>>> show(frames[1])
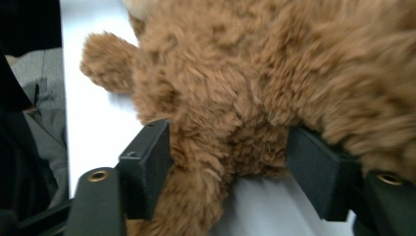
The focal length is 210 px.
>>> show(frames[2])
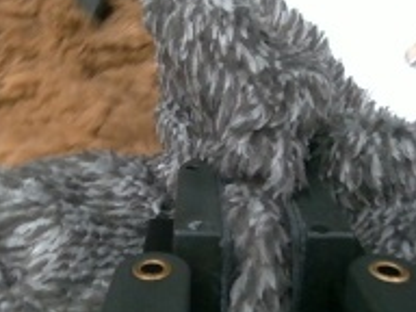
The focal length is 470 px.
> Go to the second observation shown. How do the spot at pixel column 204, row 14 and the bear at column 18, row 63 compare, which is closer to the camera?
The spot at pixel column 204, row 14.
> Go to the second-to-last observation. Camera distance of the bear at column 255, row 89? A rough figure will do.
9 cm.
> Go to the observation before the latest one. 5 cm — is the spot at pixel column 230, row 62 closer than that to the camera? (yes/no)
No.
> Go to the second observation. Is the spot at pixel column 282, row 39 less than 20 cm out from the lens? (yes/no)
Yes.
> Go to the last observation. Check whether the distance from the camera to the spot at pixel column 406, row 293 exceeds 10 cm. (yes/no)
No.
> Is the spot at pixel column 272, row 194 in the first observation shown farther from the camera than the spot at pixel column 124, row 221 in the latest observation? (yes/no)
Yes.
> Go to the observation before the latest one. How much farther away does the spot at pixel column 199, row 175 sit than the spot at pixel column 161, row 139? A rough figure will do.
2 cm.
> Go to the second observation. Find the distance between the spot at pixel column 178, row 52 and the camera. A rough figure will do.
10 cm.
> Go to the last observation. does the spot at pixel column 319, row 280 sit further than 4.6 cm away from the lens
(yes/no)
Yes.
